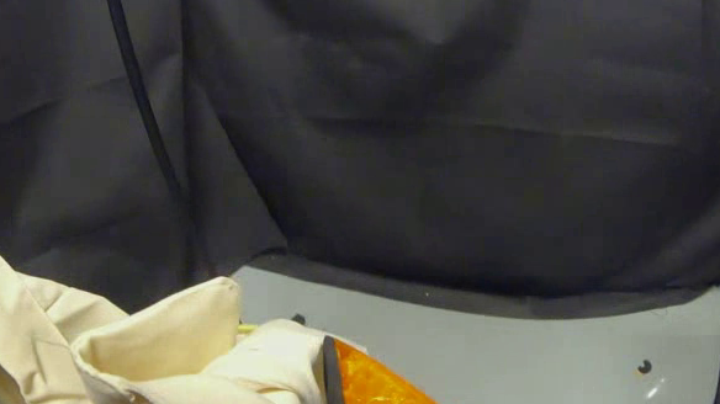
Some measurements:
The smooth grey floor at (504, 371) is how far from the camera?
80.1cm.

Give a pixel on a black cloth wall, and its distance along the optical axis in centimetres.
(480, 131), 77.5cm

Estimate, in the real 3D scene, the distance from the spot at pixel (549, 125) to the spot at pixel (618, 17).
29.5cm.

